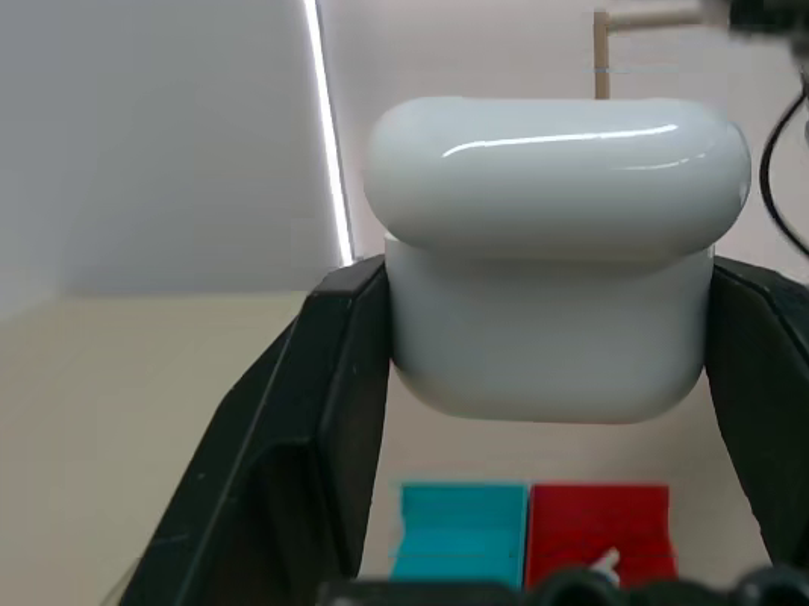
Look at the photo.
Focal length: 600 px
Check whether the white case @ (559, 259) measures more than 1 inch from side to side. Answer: Yes
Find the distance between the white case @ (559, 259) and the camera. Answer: Roughly 8.5 centimeters
